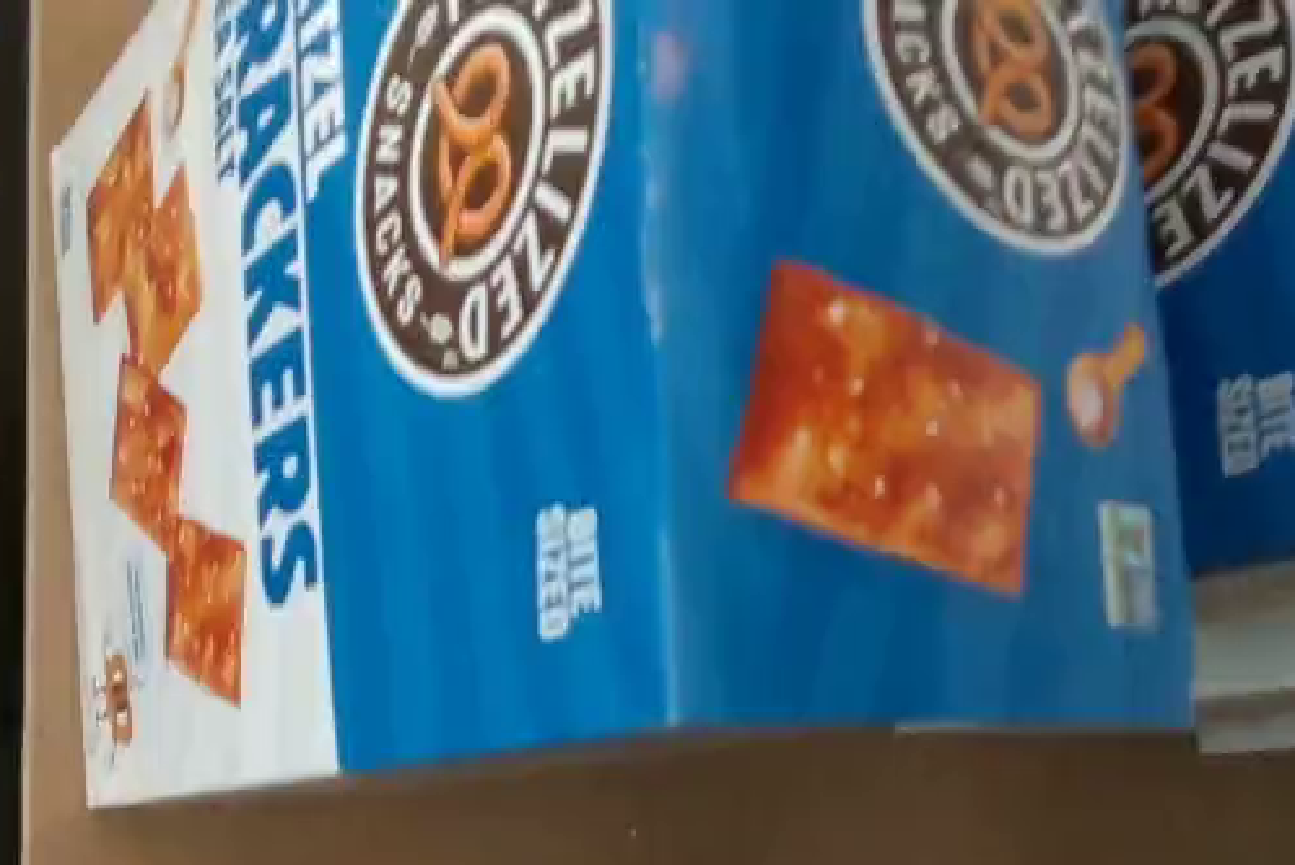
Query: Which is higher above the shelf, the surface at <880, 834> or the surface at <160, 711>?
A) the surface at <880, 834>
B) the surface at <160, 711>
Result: B)
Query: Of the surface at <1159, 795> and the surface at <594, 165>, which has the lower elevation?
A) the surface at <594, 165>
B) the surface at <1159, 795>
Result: B)
